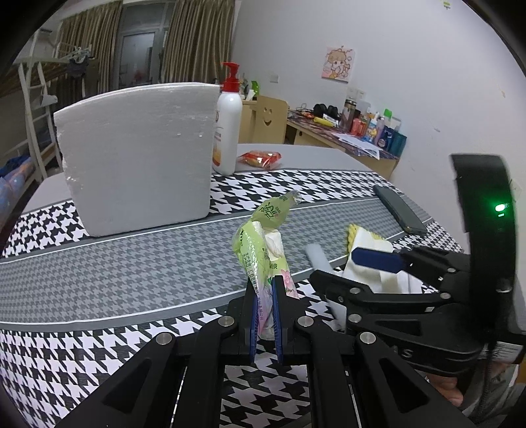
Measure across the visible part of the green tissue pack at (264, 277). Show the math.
True size ≈ 8.9 cm
Opposite edges: (262, 338), (267, 199)
Apparent size = √((267 - 262)² + (338 - 199)²) = 139 px
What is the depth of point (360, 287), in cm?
12.0
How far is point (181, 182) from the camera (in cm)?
20.1
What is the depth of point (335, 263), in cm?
23.1
